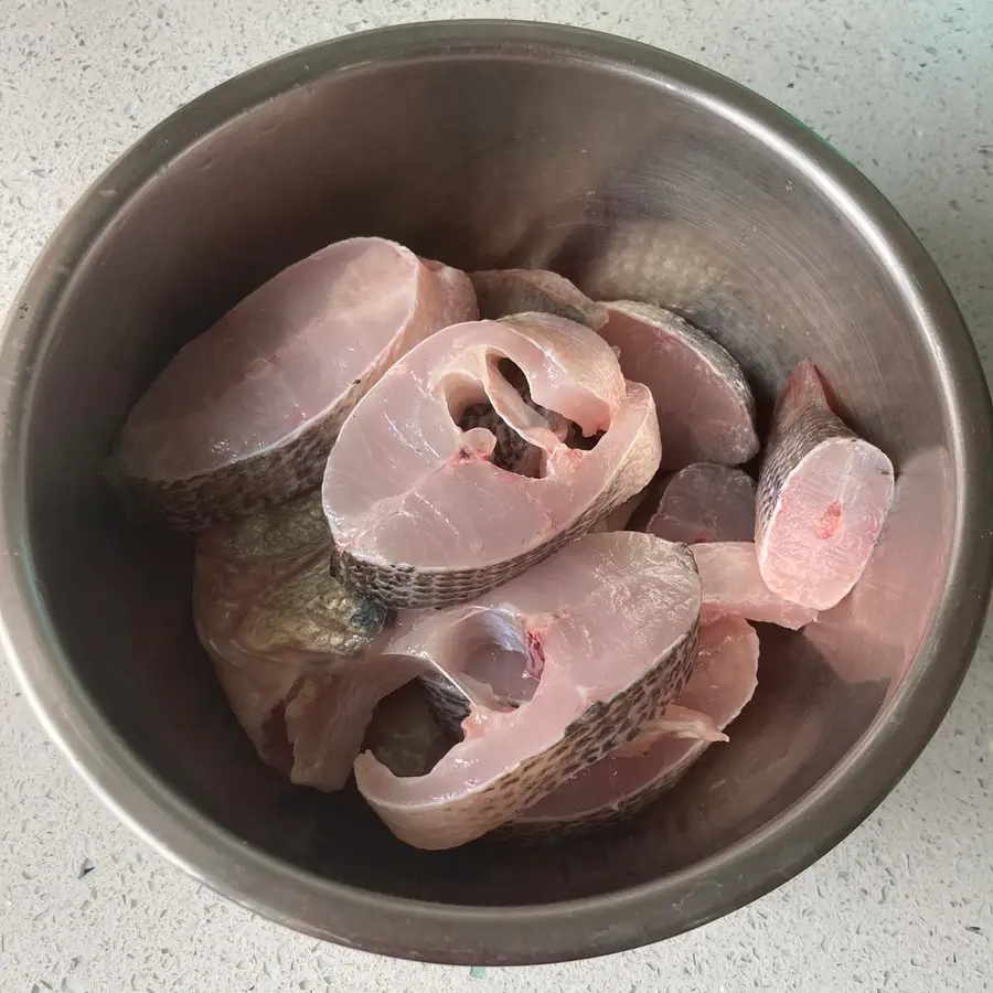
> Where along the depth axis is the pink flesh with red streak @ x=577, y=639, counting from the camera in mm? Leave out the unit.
337
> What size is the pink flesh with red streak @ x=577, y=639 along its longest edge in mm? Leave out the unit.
88
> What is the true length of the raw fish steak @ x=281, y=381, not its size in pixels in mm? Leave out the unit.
90
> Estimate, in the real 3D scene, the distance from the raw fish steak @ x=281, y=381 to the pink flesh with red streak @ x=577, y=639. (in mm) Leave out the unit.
97
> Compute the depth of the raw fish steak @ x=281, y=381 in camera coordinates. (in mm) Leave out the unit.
372
